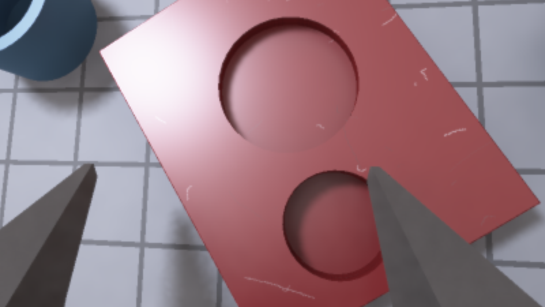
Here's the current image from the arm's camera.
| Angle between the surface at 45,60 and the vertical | 3 degrees |
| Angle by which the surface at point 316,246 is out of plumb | 90 degrees |
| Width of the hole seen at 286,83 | 4.8 centimeters |
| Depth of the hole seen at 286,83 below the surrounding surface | 0.7 centimeters |
